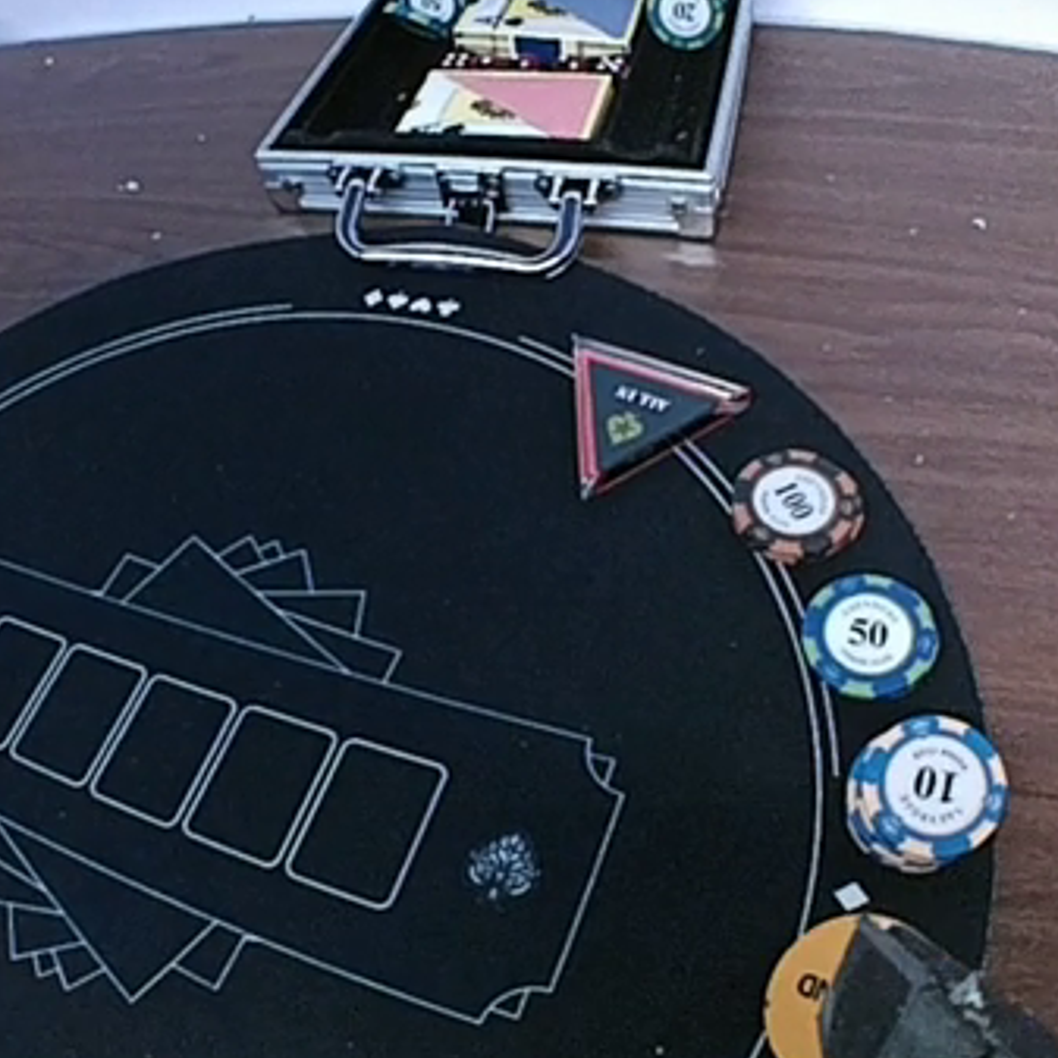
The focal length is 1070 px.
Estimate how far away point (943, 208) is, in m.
0.400
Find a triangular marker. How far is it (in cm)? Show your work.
Position in the image: (642, 406)
Opposite edges: (579, 417), (742, 409)
Size in pixels = sqrt((742 - 579)^2 + (417 - 409)^2) = 163 px
True size ≈ 5.7 cm
Depth = focal length * true size / size in pixels = 1070 * 5.7 / 163 = 37.4 cm
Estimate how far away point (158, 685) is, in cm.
33.3
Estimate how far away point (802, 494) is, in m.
0.314
